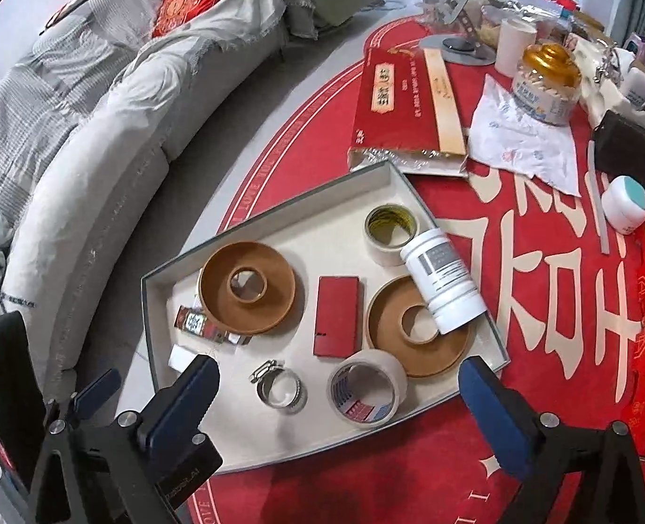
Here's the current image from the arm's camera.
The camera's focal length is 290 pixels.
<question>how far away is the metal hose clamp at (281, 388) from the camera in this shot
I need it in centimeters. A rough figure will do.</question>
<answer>22 cm</answer>
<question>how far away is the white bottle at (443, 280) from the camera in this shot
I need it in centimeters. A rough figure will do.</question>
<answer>18 cm</answer>
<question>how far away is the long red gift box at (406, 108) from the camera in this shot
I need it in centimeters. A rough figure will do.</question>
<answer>30 cm</answer>
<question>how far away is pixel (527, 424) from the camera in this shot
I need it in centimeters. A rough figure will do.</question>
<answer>6 cm</answer>
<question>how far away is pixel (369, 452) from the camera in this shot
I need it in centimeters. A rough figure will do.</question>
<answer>19 cm</answer>
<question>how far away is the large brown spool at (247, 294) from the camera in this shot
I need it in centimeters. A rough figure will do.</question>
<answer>24 cm</answer>
